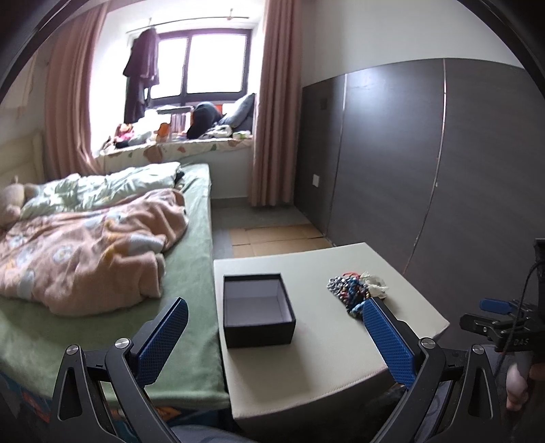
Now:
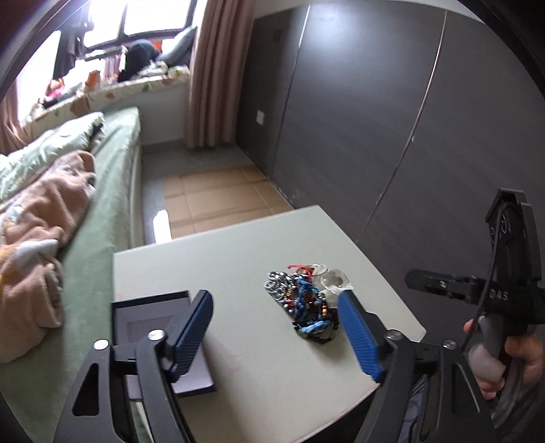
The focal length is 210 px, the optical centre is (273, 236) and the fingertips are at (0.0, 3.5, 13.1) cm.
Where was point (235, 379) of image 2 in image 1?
[303, 337]
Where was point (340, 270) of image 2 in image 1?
[379, 277]
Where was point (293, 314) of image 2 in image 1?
[346, 301]
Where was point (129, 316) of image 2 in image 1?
[232, 292]
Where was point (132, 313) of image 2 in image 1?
[235, 289]
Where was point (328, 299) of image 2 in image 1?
[370, 289]
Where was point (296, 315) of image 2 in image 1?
[348, 300]
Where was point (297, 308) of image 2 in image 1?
[349, 295]
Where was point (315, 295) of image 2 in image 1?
[361, 286]
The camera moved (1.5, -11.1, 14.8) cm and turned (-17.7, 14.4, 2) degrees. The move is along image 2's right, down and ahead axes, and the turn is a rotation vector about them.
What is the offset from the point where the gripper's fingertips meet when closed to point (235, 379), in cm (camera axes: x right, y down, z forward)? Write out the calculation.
Match in image 1: (303, 337)
Lens distortion: too large to triangulate
Depth by eye: about 21.1 cm
Right of the camera: about -4.6 cm
Down from the camera: about 17.5 cm
Offset = (right, down, depth) - fingertips = (-4.6, 17.5, 21.1) - (0.0, 3.5, 13.1) = (-4.6, 14.0, 8.0) cm
Between the fingers? no
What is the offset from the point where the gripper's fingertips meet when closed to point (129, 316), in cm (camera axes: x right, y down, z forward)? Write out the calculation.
Match in image 1: (232, 292)
Lens distortion: too large to triangulate
Depth by eye: about 20.6 cm
Right of the camera: about -18.2 cm
Down from the camera: about 10.0 cm
Offset = (right, down, depth) - fingertips = (-18.2, 10.0, 20.6) - (0.0, 3.5, 13.1) = (-18.2, 6.5, 7.5) cm
Between the fingers? no
